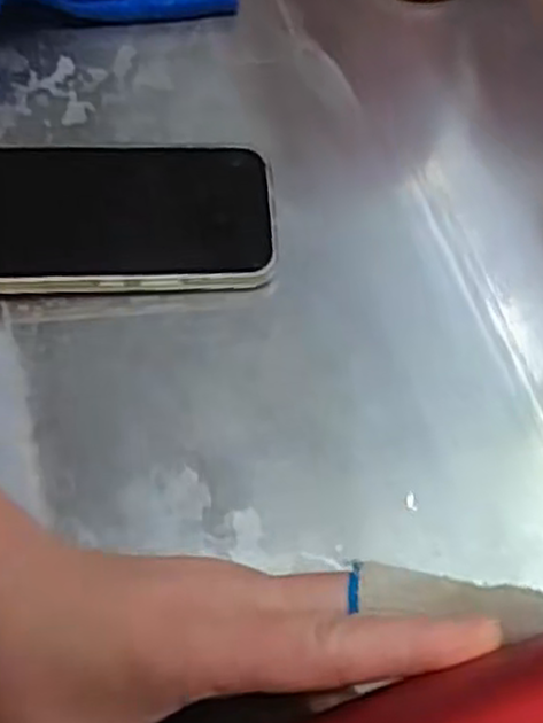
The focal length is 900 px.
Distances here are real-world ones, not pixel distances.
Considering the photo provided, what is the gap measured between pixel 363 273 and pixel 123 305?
107 millimetres

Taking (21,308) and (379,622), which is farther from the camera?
(21,308)

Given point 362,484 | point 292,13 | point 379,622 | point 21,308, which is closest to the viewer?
point 379,622

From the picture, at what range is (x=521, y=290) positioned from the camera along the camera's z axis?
0.612 meters

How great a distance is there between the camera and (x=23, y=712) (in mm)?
254

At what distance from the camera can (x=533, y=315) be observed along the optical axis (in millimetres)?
622

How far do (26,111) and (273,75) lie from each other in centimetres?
12.4

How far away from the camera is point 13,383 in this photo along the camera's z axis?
377mm

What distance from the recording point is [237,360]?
0.387 metres

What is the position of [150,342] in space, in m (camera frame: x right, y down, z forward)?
(-0.051, -0.009, 0.396)

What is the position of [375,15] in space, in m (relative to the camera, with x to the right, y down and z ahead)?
(0.058, -0.192, 0.484)

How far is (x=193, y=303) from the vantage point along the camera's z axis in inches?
15.91

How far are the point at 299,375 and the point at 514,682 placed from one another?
17.6 cm

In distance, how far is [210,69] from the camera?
18.15 inches

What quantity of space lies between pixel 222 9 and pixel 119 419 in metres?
0.232

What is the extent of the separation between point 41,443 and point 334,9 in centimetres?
28.2

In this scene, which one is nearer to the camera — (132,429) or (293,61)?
(132,429)

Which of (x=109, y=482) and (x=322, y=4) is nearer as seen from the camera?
(x=109, y=482)

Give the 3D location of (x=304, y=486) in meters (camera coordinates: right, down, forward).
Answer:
(0.014, 0.048, 0.359)

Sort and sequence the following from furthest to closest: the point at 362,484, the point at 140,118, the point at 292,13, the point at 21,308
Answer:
1. the point at 292,13
2. the point at 140,118
3. the point at 21,308
4. the point at 362,484

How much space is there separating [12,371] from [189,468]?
0.085 m

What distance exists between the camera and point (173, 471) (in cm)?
36.5

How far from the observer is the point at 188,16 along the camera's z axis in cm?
46.9
